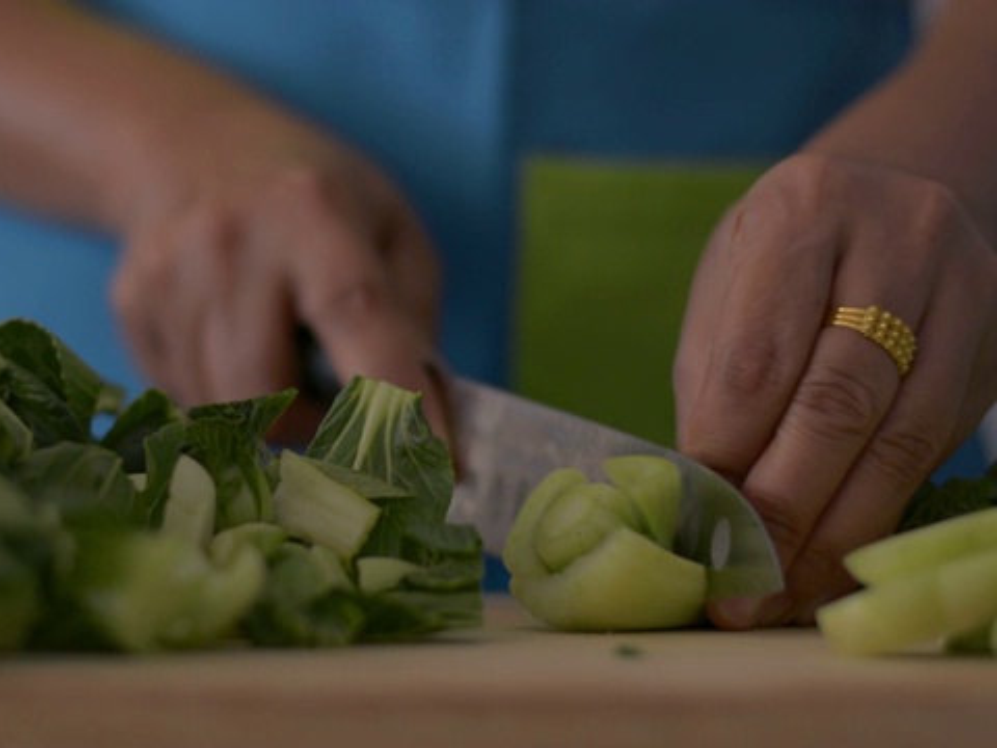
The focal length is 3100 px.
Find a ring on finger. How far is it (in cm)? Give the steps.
Location: (879, 331)
Edges: (836, 308), (914, 352)
Apparent size = sqrt((914 - 836)**2 + (352 - 308)**2) = 90 px
Real size ~ 2.1 cm
Distance = focal length * real size / apparent size = 3100 * 2.1 / 90 = 72.3 cm
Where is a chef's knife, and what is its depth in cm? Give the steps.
Location: (584, 445)
Edges: (302, 366), (779, 566)
Apparent size = sqrt((779 - 302)**2 + (566 - 366)**2) = 517 px
Real size ~ 12.5 cm
Distance = focal length * real size / apparent size = 3100 * 12.5 / 517 = 75.0 cm
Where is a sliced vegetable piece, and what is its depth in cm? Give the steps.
Location: (617, 589)
Edges: (514, 595), (705, 582)
Apparent size = sqrt((705 - 514)**2 + (595 - 582)**2) = 191 px
Real size ~ 4.0 cm
Distance = focal length * real size / apparent size = 3100 * 4.0 / 191 = 64.9 cm
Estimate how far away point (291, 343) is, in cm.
85.3
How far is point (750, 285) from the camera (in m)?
0.717
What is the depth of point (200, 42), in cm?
101.6
